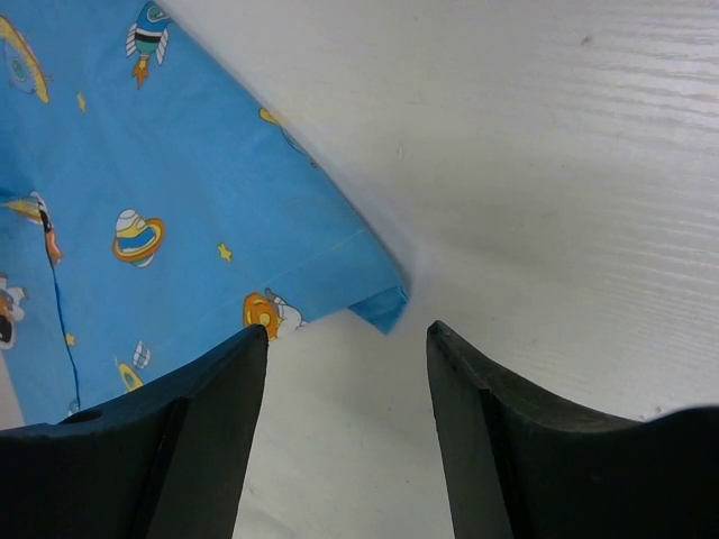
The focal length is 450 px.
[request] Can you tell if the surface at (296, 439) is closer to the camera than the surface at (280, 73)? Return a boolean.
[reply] false
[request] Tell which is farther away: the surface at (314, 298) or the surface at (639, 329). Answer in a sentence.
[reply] The more distant is the surface at (314, 298).
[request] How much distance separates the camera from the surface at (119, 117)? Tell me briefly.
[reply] 10.3 inches, roughly.
